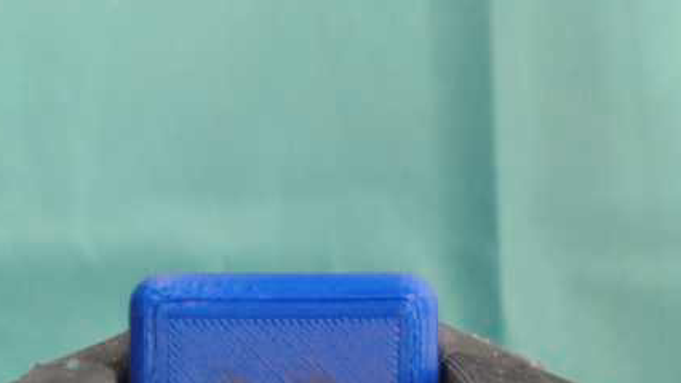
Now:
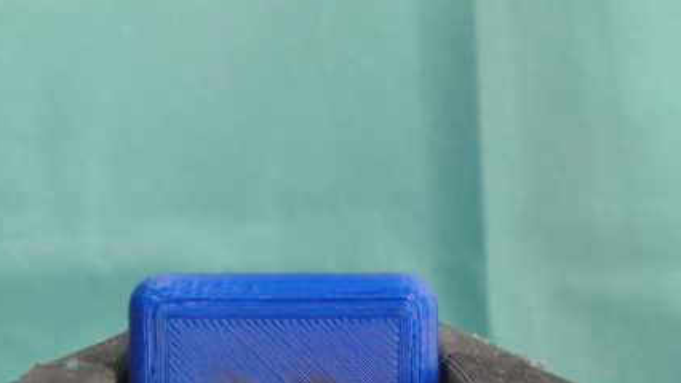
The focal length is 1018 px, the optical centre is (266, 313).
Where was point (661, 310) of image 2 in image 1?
[679, 299]
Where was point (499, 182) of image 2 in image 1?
[510, 165]
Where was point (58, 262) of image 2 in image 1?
[45, 250]
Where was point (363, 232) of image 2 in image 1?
[367, 217]
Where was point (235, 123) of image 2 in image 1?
[232, 102]
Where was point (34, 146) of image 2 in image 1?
[18, 126]
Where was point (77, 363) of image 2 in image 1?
on the gripper
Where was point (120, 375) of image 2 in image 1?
on the gripper
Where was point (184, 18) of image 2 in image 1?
out of view
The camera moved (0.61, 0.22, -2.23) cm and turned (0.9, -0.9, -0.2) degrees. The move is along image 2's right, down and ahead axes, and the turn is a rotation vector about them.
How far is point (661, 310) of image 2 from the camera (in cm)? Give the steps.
Same point in image 1: (679, 299)
Lens distortion: small
Without the rotation = (679, 299) rotated by (-0.9, 0.9, 0.2) degrees = (698, 316)
Disparity in x = 698 - 661 = 37 px
Pixels from centre = 698 - 266 = 432 px
Depth = (focal length * move right - pixels from centre * move ahead) / disparity = (1018 * 0.61 - 432 * (-2.23)) / 37 = (620.98 - (-963.36)) / 37 = 1584.34 / 37 = 42.8 cm
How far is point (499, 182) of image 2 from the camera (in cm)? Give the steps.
Same point in image 1: (510, 165)
Lens distortion: small
Without the rotation = (510, 165) rotated by (-0.9, 0.9, 0.2) degrees = (527, 182)
Disparity in x = 527 - 499 = 28 px
Pixels from centre = 527 - 266 = 261 px
Depth = (focal length * move right - pixels from centre * move ahead) / disparity = (1018 * 0.61 - 261 * (-2.23)) / 28 = (620.98 - (-582.03)) / 28 = 1203.01 / 28 = 43.0 cm
